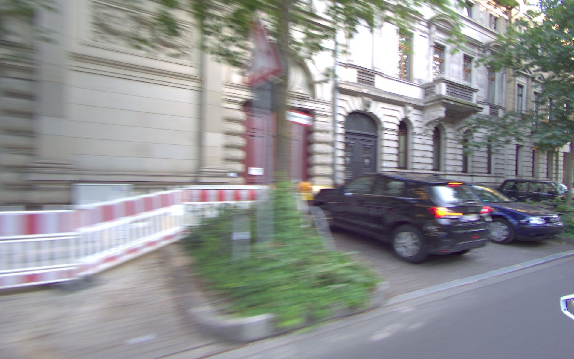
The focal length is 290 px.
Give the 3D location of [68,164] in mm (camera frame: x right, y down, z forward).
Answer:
(-5483, -419, 7325)

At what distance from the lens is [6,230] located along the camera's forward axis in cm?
362

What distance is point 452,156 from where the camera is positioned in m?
15.8

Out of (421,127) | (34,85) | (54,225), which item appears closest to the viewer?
(54,225)

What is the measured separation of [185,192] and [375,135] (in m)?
9.41

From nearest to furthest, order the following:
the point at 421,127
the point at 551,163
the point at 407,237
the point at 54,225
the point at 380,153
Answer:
the point at 54,225 < the point at 407,237 < the point at 380,153 < the point at 421,127 < the point at 551,163

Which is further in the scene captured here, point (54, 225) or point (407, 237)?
point (407, 237)

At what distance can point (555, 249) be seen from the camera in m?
7.08

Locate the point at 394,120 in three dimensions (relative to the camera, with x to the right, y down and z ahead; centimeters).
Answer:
(478, -269, 1341)

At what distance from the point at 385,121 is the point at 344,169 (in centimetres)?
318

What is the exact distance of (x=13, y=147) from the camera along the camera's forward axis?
22.1ft

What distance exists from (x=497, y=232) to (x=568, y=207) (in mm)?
4836

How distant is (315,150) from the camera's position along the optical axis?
11.0 meters

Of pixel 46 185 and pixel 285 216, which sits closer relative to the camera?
pixel 285 216

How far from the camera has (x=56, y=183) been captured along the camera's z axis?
7.01m

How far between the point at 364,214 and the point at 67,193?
25.0ft

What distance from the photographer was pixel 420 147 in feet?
47.3

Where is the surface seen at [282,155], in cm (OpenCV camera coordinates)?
(-10, -36, 416)

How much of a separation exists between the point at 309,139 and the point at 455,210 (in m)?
6.41

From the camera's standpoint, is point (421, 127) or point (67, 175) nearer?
point (67, 175)

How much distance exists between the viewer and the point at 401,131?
564 inches

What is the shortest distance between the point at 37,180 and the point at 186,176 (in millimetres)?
3342

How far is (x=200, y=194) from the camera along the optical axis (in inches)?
252
